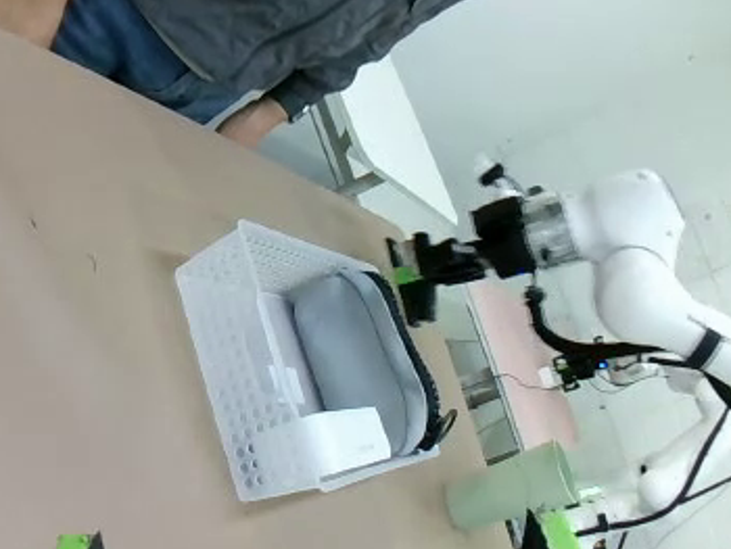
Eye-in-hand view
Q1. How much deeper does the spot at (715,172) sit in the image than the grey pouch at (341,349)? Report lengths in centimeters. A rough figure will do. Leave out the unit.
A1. 240

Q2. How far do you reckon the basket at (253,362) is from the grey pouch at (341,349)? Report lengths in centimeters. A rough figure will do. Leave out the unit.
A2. 19

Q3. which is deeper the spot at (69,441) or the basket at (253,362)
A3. basket at (253,362)

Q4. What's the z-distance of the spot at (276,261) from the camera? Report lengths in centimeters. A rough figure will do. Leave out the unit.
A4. 67

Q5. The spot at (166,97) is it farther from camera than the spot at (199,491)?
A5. Yes.

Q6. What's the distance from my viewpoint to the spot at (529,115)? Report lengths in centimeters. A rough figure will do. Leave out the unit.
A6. 334

